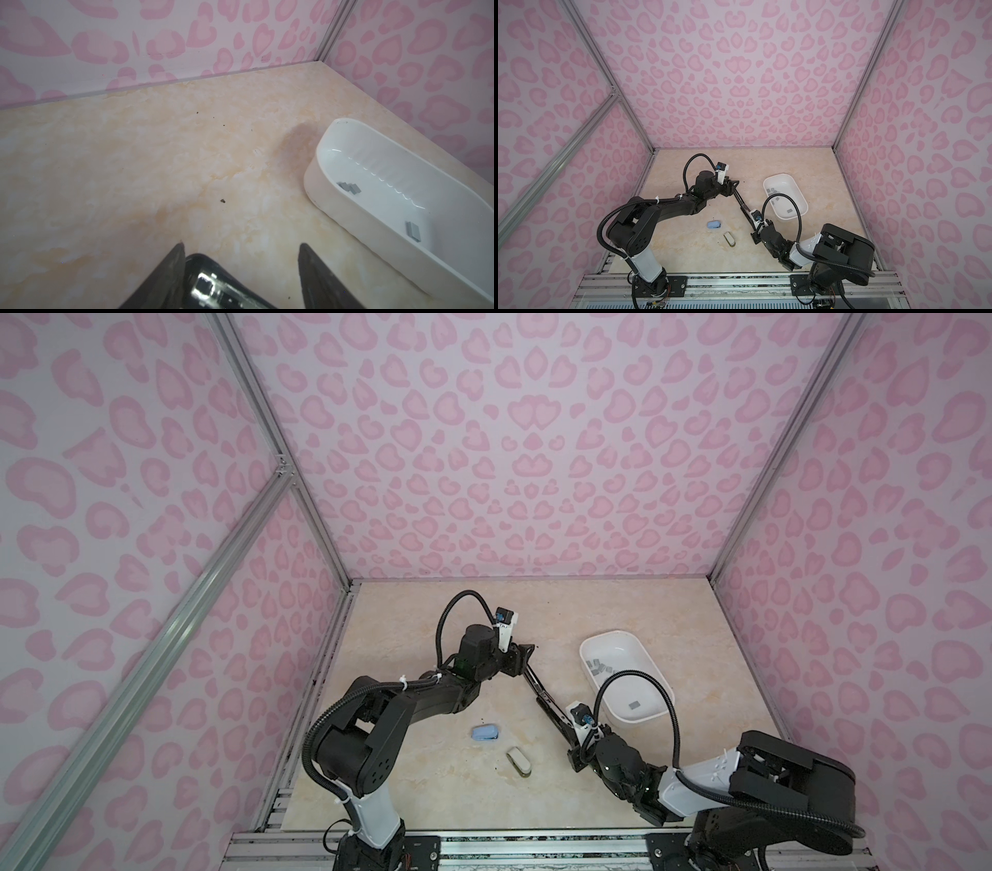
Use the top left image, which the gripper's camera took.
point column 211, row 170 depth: 255mm
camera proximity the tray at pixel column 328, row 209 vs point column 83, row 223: point column 83, row 223
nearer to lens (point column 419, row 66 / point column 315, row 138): point column 315, row 138
